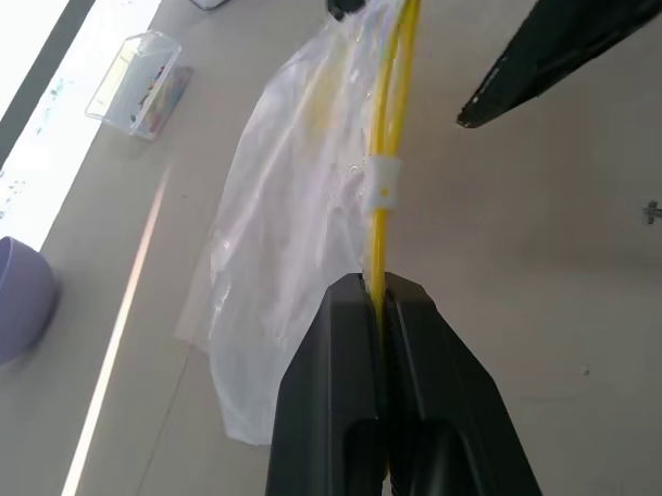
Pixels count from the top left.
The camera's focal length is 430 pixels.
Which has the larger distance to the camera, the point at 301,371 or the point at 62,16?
Probably the point at 62,16.

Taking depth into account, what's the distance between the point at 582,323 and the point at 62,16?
approx 853 millimetres

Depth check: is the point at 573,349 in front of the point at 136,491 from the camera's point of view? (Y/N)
Y

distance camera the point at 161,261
Around 305 millimetres.

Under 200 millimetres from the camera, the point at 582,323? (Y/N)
Y

